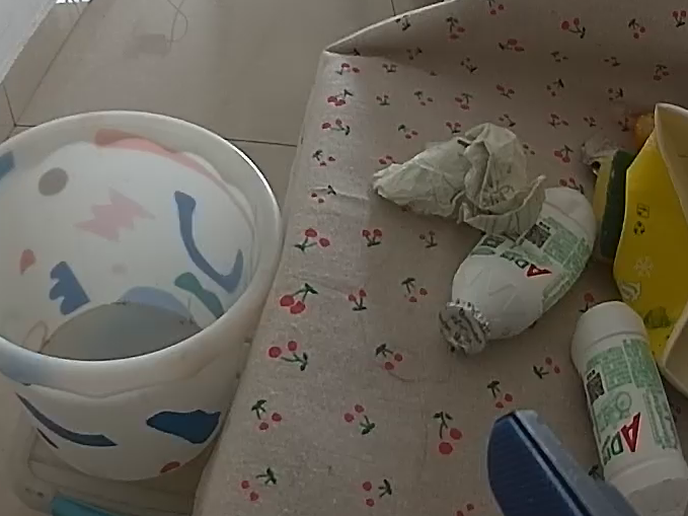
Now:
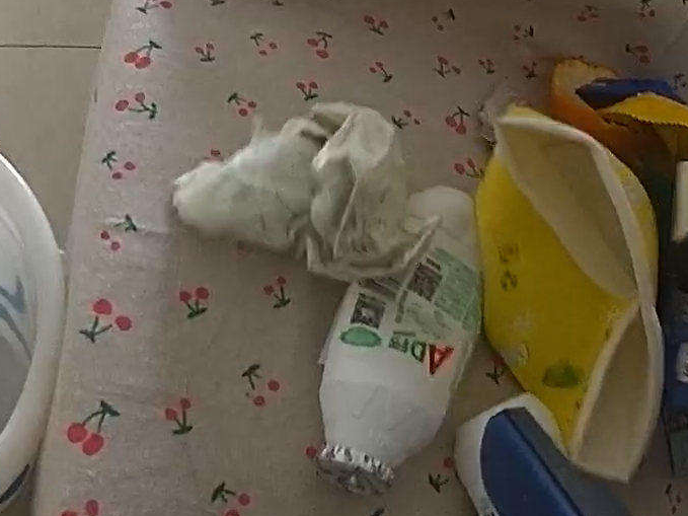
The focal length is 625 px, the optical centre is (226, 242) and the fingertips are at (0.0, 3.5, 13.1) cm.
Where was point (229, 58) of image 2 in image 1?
[399, 104]
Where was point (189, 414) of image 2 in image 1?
[365, 300]
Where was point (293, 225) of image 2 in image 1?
[455, 198]
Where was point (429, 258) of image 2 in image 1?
[541, 221]
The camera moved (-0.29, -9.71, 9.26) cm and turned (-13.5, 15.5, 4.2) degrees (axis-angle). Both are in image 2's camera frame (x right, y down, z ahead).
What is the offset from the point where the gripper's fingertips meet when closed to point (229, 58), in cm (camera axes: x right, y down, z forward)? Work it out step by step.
Match in image 1: (399, 104)
Lens distortion: small
Corrected for the turn = (399, 104) rotated by (13.5, -15.5, -4.2) degrees = (216, -61)
Disparity in y = -61 - 58 = -119 px
Pixels from centre = -61 - 242 = -303 px
Depth = (focal length * move down - pixels from centre * move ahead) / disparity = (625 * (-9.71) - (-303) * 9.26) / (-119) = (-6068.75 - (-2805.78)) / (-119) = -3262.97 / (-119) = 27.4 cm
Right of the camera ~ 0.1 cm
Down from the camera ~ -8.3 cm
Offset = (right, down, depth) - fingertips = (0.1, -8.3, 27.4) - (0.0, 3.5, 13.1) = (0.1, -11.8, 14.3) cm
Is that point where the fingertips would close? no
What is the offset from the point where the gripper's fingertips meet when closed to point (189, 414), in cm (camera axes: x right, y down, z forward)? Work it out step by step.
Match in image 1: (365, 300)
Lens distortion: small
Corrected for the turn = (365, 300) rotated by (13.5, -15.5, -4.2) degrees = (192, 148)
Disparity in y = 148 - 414 = -266 px
Pixels from centre = 148 - 242 = -94 px
Depth = (focal length * move down - pixels from centre * move ahead) / disparity = (625 * (-9.71) - (-94) * 9.26) / (-266) = (-6068.75 - (-870.44)) / (-266) = -5198.31 / (-266) = 19.5 cm
Right of the camera = (x - centre x) * depth / focal length = (189 - 226) * 19.5 / 625 = -1.2 cm
Down from the camera = (y - centre y) * depth / focal length = (414 - 242) * 19.5 / 625 = 5.4 cm
Offset = (right, down, depth) - fingertips = (-1.2, 5.4, 19.5) - (0.0, 3.5, 13.1) = (-1.2, 1.9, 6.4) cm
Is that point where the fingertips would close? no
